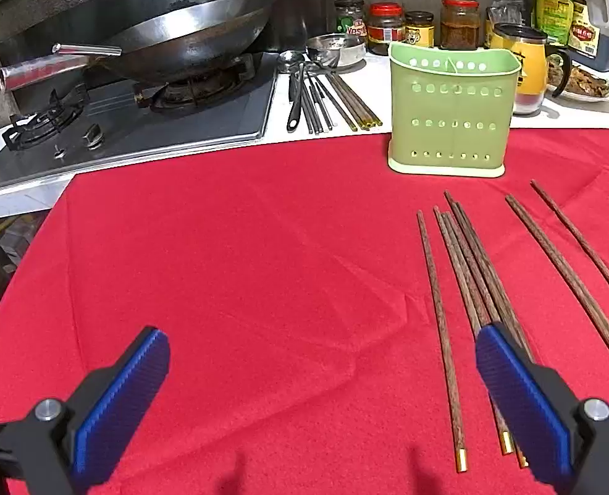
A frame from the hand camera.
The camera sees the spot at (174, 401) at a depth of 26 centimeters.
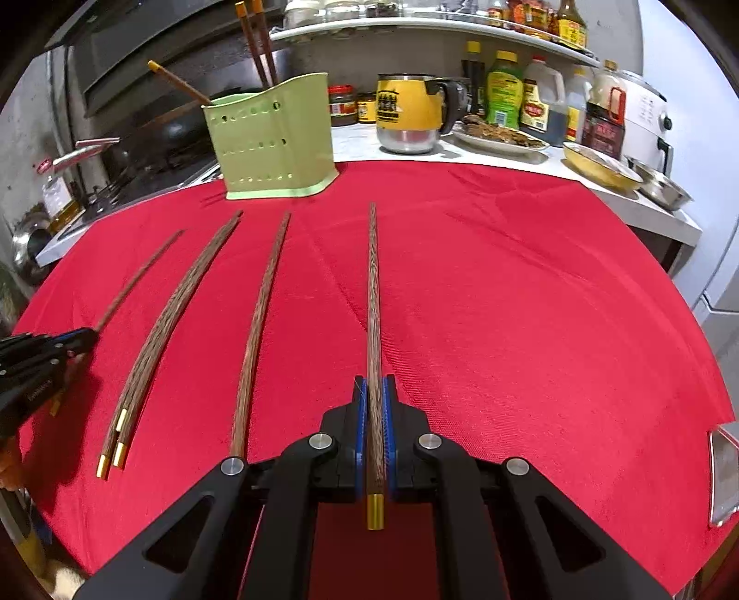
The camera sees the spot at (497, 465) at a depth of 7 centimeters.
